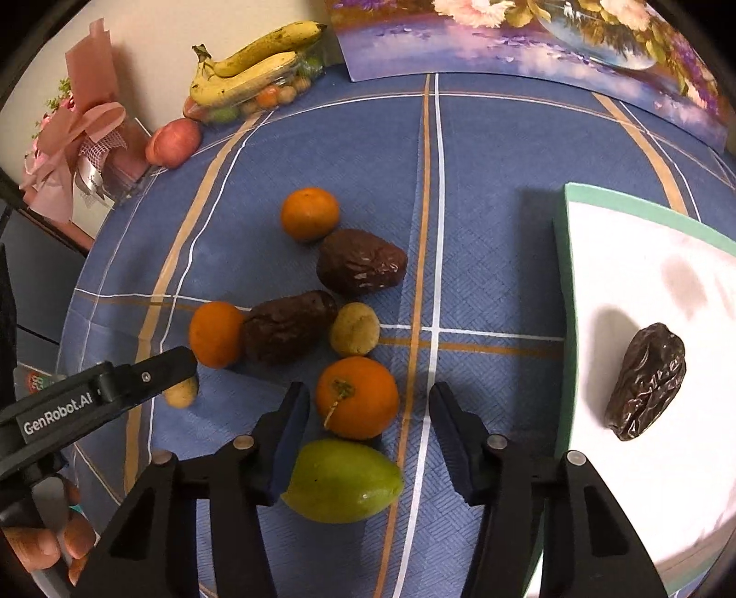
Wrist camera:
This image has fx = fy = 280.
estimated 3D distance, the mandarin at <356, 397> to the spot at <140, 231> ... 14.3 inches
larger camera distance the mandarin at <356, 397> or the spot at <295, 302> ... the spot at <295, 302>
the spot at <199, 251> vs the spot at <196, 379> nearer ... the spot at <196, 379>
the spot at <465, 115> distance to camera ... 7.0 inches
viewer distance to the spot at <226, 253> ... 7.6 inches
